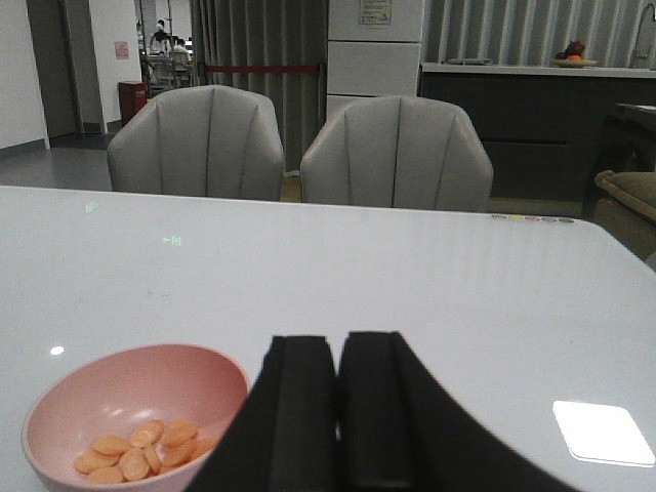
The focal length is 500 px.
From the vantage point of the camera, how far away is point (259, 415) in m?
0.09

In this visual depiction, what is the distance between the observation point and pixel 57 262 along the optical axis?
65.9 cm

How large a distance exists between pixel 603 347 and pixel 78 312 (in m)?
0.54

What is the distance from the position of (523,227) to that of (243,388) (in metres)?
0.63

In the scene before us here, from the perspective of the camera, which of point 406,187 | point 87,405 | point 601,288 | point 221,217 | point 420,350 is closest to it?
point 87,405

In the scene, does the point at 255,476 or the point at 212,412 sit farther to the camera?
the point at 212,412

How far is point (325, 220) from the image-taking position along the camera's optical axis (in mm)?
847

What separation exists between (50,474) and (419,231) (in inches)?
24.71

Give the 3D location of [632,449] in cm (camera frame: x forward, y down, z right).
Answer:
(37.3, 15.8, 22.6)

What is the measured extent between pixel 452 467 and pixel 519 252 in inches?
28.12

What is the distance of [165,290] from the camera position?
0.59 metres

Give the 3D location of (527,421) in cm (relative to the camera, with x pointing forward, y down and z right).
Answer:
(39.9, 14.7, 15.8)

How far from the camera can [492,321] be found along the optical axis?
54.4cm

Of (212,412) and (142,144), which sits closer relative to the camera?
(212,412)

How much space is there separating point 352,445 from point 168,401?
340 millimetres

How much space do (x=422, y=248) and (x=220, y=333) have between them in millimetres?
347

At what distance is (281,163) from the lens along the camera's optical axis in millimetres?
1315

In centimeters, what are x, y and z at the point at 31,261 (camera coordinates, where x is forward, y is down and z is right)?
(66.1, 3.6, -38.1)

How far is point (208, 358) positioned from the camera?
1.258 feet

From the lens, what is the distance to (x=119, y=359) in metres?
0.38

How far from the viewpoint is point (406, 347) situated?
0.349 ft

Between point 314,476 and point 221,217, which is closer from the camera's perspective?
point 314,476

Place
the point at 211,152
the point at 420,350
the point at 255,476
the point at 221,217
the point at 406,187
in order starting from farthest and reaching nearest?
the point at 211,152
the point at 406,187
the point at 221,217
the point at 420,350
the point at 255,476
